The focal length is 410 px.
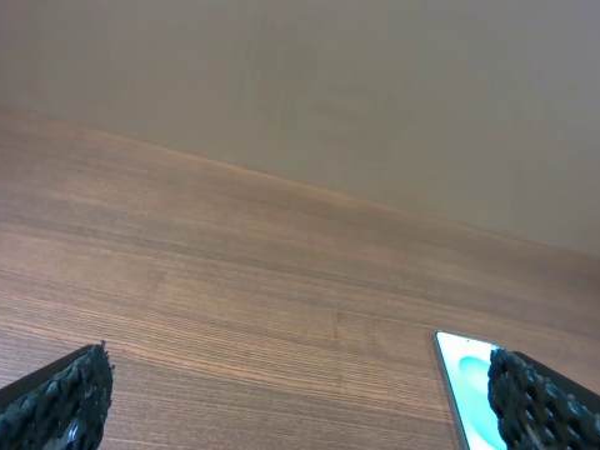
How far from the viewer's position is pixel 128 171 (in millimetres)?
513

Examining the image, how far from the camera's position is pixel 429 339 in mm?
392

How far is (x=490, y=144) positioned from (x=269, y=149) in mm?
329

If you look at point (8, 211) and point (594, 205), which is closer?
point (8, 211)

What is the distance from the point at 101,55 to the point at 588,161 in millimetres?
720

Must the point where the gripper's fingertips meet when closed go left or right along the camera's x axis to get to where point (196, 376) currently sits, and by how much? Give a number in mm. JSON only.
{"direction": "left", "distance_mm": 74}

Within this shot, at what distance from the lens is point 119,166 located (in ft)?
1.70

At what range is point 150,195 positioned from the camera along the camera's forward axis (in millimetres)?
481

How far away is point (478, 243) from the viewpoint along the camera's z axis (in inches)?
24.31

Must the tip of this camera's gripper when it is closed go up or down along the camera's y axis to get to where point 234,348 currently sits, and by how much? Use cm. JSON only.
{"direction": "down", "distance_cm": 6.3}

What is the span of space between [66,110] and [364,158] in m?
0.43

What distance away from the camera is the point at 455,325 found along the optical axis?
0.42 metres

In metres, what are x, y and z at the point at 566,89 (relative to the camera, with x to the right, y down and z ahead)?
(0.374, -0.190, 0.554)

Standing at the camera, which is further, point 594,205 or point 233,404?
point 594,205

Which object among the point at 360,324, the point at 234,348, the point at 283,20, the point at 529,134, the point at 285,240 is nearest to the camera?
the point at 234,348

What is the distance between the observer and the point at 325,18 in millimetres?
513

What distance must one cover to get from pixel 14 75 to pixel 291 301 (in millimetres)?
495

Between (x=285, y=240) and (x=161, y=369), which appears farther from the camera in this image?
(x=285, y=240)

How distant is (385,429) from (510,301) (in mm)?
289

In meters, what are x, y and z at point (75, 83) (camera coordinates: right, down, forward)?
(-0.306, -0.194, 0.555)

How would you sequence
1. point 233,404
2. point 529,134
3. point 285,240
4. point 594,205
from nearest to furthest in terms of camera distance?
point 233,404 < point 285,240 < point 529,134 < point 594,205

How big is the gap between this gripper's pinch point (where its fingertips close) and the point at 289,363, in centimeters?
23.9

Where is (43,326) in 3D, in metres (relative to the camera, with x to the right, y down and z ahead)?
(-0.183, 0.073, 0.290)

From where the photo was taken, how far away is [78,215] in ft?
1.35

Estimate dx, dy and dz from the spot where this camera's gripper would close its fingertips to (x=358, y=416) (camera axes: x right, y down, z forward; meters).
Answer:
(0.042, 0.107, 0.200)

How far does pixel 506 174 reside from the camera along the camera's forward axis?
2.033 feet

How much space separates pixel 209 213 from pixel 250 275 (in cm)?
11.7
